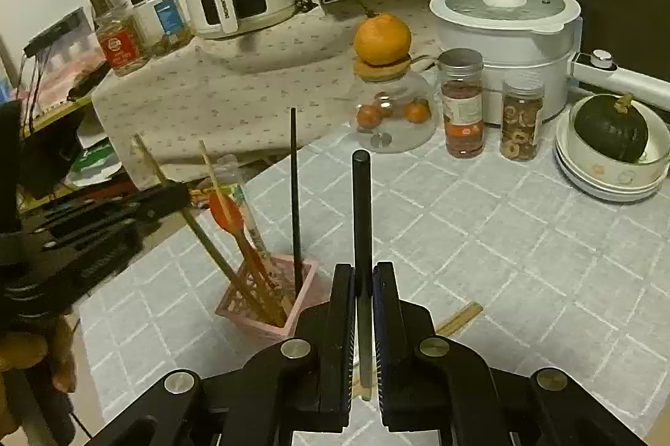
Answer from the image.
> To help someone find the orange near [382, 41], should I tell them to look right of the white cooker in the image?
No.
> With x increasing toward the image's left edge, which of the orange near [382, 41] or the white cooker has the larger x?
The orange.
